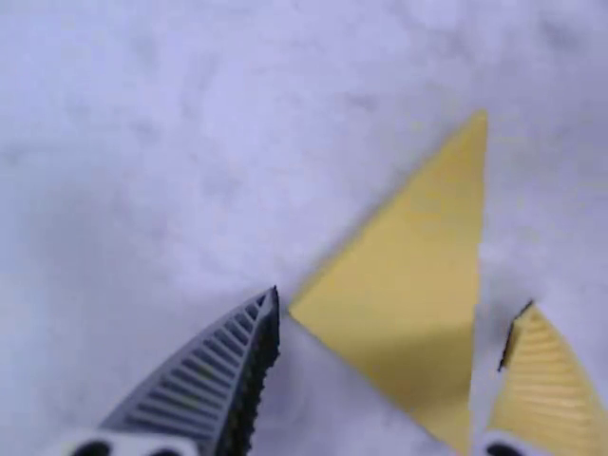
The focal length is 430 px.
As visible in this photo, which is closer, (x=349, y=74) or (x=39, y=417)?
(x=349, y=74)

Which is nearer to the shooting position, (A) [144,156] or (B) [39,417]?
(A) [144,156]

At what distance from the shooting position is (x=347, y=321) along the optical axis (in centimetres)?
12.1

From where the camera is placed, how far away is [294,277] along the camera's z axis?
0.407ft

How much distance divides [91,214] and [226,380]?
6.7 cm

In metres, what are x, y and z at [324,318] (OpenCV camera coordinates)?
(0.006, 0.025, 0.121)

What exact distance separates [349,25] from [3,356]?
0.15m

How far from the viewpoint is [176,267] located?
127 millimetres

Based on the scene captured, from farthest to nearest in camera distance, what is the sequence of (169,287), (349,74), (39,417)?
(39,417) → (169,287) → (349,74)

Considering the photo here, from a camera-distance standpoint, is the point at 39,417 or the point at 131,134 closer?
the point at 131,134

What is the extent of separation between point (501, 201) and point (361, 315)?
0.05 m

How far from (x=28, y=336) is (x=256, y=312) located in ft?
0.27

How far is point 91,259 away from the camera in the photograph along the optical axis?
13.0 cm

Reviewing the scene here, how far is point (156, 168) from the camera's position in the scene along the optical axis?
0.389ft

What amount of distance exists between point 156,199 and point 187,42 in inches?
1.68

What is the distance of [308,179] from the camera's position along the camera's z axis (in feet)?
0.38

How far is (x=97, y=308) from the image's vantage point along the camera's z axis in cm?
13.5

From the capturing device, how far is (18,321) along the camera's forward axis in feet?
0.46

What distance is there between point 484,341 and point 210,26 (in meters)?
0.11

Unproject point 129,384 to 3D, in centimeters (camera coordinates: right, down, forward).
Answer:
(-5.8, 5.2, 14.3)

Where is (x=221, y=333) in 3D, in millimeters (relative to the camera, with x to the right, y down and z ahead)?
(-20, 25, 103)

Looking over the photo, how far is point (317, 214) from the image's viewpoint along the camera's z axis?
4.63 inches

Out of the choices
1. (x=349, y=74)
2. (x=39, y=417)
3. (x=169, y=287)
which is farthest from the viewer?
(x=39, y=417)
